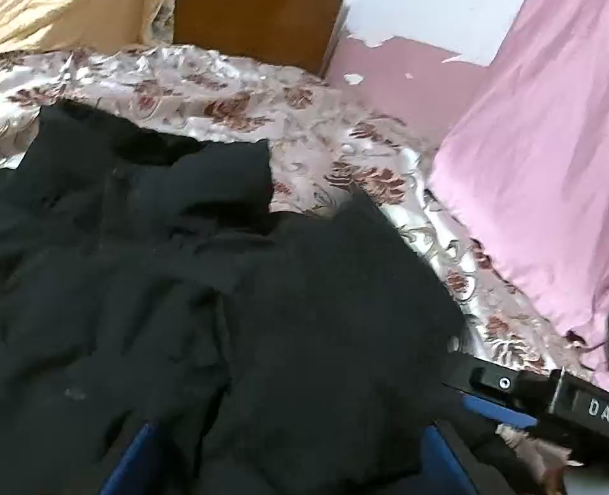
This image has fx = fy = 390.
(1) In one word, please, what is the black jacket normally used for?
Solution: Wearing
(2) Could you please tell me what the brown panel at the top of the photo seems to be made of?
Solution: Wood, by the look of it
(3) Where along the depth axis is the large black padded jacket at (54, 285), counting from the camera? In inches, please. Leave out the unit.
Solution: 8.6
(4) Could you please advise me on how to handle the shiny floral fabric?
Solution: Grip it gently and keep sharp edges away so that it doesn't snag or tear.
